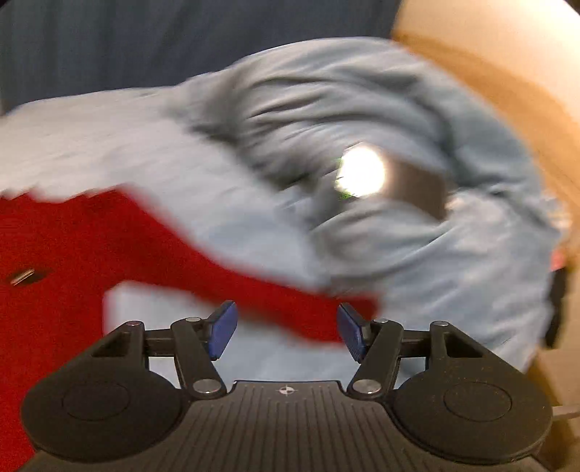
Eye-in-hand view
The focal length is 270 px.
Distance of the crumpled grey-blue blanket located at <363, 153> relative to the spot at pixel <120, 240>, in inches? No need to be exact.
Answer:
14 inches
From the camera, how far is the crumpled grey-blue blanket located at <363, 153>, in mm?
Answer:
335 millimetres
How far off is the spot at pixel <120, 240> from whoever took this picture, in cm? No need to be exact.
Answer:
31 centimetres
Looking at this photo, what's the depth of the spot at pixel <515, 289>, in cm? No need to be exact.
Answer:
28 centimetres
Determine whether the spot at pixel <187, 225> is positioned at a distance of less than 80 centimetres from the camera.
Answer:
yes
